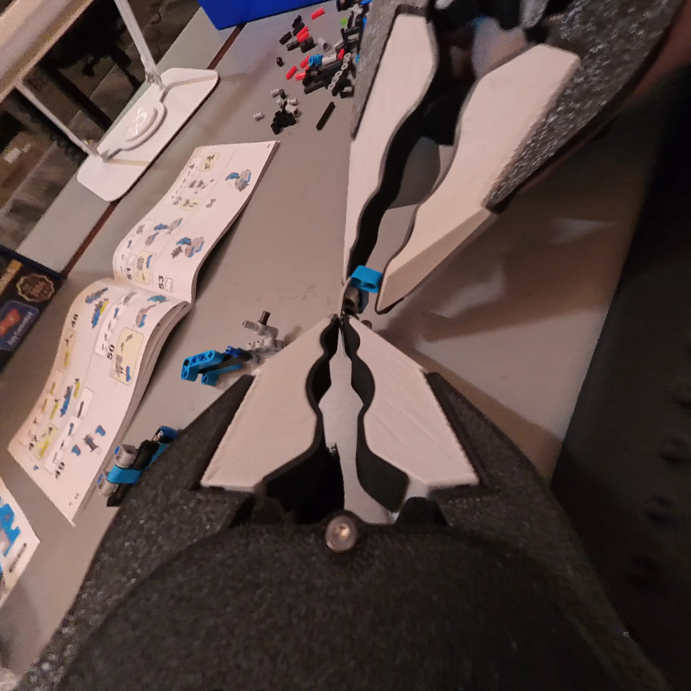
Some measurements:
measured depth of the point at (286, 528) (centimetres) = 5.2
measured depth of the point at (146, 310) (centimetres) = 24.3
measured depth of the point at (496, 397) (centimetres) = 14.8
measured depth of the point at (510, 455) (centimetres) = 6.9
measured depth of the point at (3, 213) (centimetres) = 253.3
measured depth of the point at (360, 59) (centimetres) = 11.6
